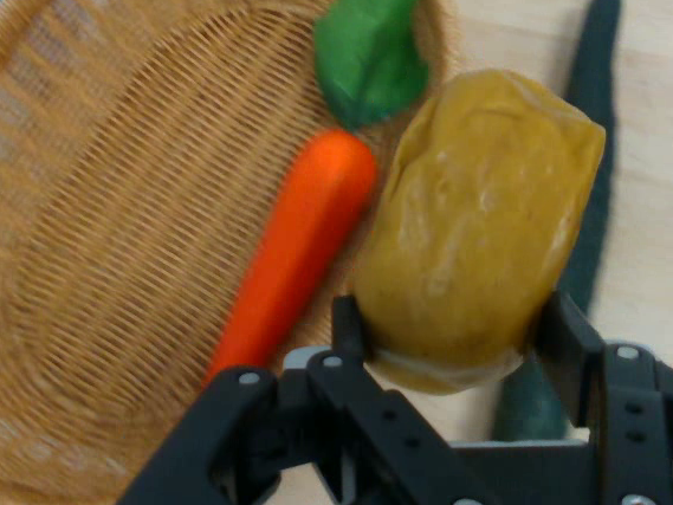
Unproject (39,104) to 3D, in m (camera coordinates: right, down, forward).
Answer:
(-0.182, -0.091, 0.441)

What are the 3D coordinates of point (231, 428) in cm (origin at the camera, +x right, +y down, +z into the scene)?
(-1.8, 3.0, 12.1)

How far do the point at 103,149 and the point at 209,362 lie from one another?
15.4cm

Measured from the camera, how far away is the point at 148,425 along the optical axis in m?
0.398

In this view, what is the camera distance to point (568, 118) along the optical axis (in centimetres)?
17.5

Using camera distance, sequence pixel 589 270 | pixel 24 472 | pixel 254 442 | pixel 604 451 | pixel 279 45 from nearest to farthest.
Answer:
pixel 604 451 → pixel 254 442 → pixel 589 270 → pixel 24 472 → pixel 279 45

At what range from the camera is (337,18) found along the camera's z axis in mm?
377

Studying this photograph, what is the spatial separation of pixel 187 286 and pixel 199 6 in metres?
0.184

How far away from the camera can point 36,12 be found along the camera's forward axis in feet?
1.380

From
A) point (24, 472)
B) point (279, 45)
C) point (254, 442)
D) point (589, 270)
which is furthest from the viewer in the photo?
point (279, 45)

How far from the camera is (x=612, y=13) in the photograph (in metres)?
0.391

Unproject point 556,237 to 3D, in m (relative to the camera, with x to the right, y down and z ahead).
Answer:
(0.052, -0.004, 0.169)

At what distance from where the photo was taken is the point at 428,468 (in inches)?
4.00

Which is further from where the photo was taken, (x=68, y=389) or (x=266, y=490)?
(x=68, y=389)

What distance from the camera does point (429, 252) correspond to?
169 millimetres

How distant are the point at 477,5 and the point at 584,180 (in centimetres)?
29.4

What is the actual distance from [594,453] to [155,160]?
370 mm

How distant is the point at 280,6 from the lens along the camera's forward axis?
1.487ft

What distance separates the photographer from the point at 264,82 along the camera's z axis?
0.444 metres

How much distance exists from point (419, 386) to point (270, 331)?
19.2 centimetres

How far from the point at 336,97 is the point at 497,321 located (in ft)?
0.809

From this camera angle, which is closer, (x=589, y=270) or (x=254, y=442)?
(x=254, y=442)
